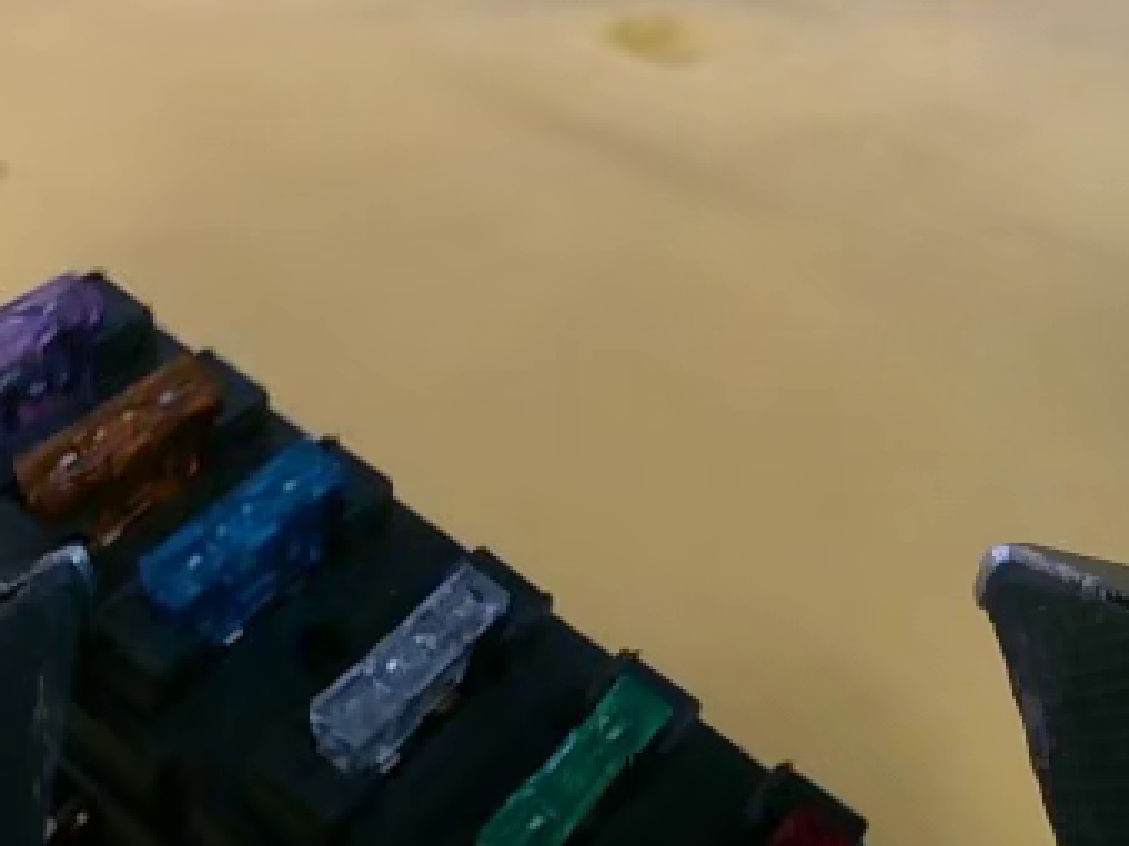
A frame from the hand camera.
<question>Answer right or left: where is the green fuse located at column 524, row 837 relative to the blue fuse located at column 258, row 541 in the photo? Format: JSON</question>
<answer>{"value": "right"}</answer>
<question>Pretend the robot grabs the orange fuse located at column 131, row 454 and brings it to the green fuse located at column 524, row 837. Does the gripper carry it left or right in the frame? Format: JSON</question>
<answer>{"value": "right"}</answer>
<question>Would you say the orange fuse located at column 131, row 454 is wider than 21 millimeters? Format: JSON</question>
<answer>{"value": false}</answer>
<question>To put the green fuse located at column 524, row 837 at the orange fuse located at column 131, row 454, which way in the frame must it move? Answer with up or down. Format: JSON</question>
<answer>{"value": "up"}</answer>
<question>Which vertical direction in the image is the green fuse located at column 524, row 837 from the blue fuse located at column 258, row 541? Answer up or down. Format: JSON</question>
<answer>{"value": "down"}</answer>
